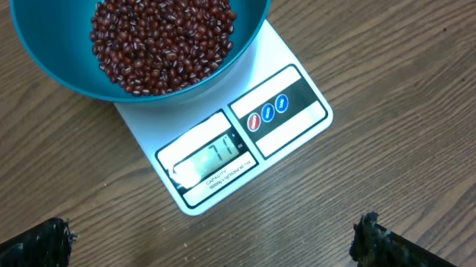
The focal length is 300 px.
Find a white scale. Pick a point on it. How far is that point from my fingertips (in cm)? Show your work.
Where the fingertips would meet: at (213, 236), depth: about 9.5 cm
White scale: at (213, 139), depth: about 24.9 cm
Forward = object depth - fingertip depth = 24.9 - 9.5 = 15.4 cm
Right of the fingertips: about -0.1 cm
Down from the fingertips: about -2.6 cm
Straight-line distance = sqrt(forward^2 + right^2 + down^2) = sqrt(15.4^2 + (-0.1)^2 + (-2.6)^2) = 15.6 cm
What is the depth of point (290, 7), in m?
0.293
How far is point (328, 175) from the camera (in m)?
0.259
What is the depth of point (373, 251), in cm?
8.7
